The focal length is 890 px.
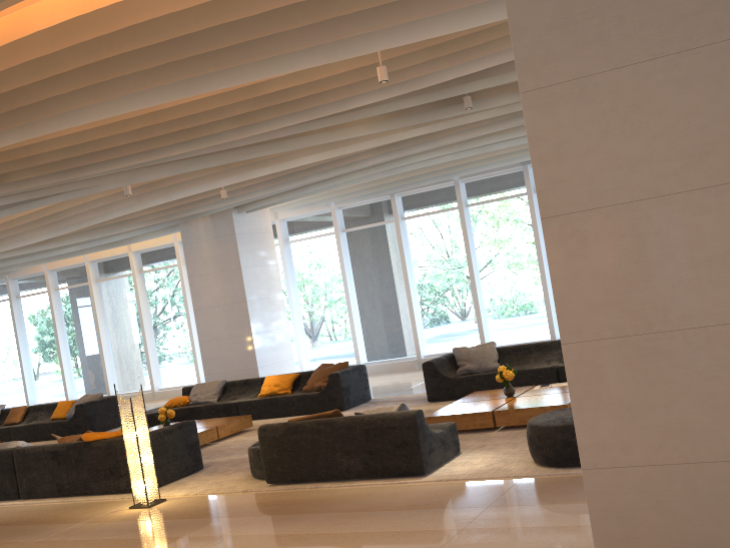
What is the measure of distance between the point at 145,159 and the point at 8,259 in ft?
34.6

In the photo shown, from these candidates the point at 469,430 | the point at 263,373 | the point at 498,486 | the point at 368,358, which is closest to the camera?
the point at 498,486

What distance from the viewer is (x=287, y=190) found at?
15.3 metres

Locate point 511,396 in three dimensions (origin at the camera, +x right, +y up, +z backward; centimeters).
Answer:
(166, -139, -1002)

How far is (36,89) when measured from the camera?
24.5 feet

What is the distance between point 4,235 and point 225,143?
7581 millimetres

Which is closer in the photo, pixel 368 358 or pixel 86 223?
pixel 86 223

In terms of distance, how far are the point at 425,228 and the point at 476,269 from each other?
4.44 ft

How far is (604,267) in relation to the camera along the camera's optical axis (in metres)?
4.23

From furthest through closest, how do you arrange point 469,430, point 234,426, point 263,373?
point 263,373 > point 234,426 > point 469,430

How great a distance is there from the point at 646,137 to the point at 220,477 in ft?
21.2

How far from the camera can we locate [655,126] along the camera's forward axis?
13.4 ft

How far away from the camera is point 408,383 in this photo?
1537cm

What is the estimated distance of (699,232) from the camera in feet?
13.2

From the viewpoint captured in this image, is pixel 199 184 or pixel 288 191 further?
pixel 288 191

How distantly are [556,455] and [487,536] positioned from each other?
1.62 metres

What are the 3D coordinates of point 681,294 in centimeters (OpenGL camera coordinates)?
(146, -9, -407)

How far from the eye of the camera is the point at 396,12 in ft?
21.8

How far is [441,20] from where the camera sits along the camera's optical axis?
22.3 ft

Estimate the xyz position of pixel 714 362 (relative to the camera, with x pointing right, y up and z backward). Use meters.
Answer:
(1.60, -0.40, -4.01)

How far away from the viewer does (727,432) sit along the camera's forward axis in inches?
158

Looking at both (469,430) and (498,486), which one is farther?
(469,430)

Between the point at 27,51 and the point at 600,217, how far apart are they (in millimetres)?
4788
